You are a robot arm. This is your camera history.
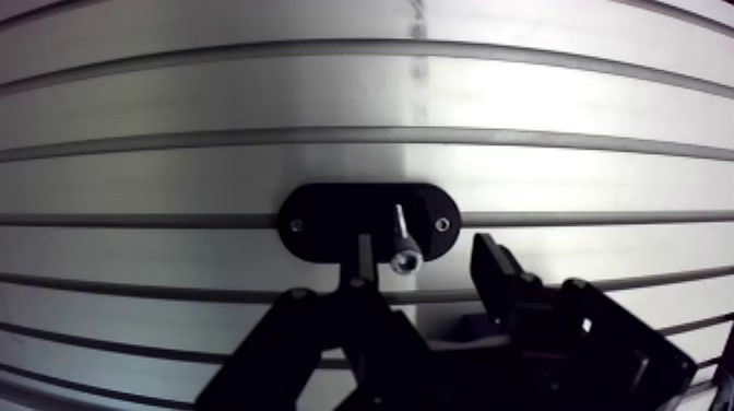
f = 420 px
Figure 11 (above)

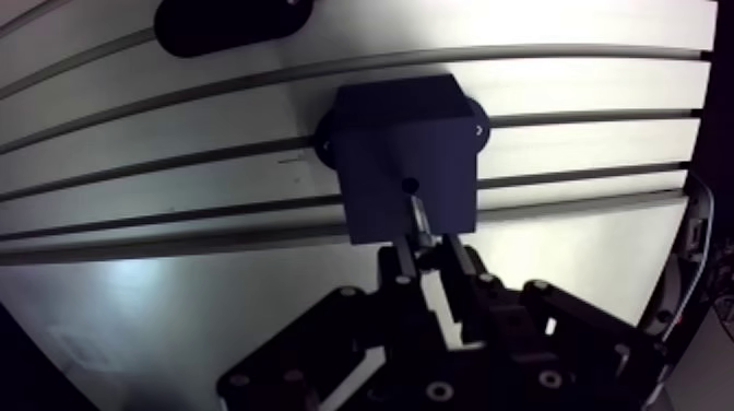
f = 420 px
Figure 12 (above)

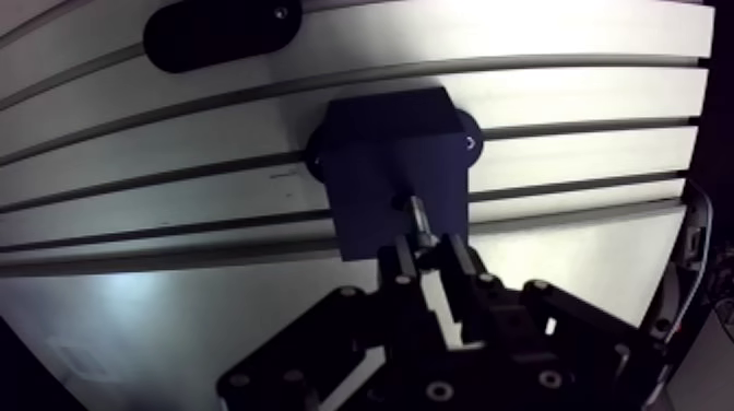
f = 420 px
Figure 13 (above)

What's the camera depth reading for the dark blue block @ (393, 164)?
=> 8.2 inches
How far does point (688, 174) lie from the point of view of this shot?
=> 11.2 inches
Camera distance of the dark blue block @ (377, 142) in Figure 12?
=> 8.2 inches
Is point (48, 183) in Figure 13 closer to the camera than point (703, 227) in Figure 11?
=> nope
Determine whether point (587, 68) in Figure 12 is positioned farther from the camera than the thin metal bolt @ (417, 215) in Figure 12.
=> yep
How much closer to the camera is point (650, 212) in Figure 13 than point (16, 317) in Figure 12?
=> 5.4 inches
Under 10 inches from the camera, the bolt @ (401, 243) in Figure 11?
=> yep
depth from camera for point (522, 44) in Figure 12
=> 9.7 inches
